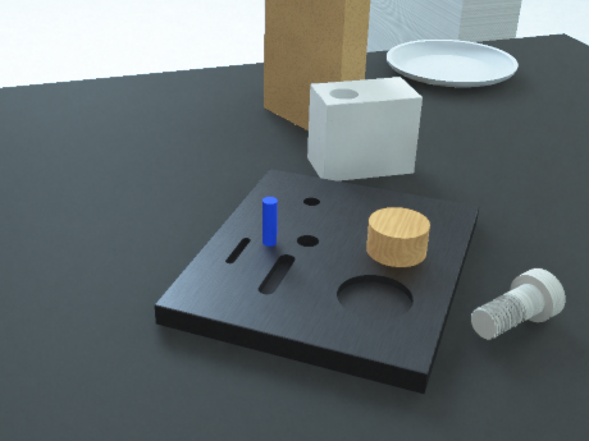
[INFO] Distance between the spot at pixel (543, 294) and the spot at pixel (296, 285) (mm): 149
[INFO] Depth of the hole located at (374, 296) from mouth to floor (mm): 5
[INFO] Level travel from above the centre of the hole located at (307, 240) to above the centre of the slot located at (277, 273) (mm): 46
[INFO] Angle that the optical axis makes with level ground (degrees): 31
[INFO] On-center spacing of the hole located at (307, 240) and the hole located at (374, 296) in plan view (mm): 74
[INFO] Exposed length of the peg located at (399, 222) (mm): 22
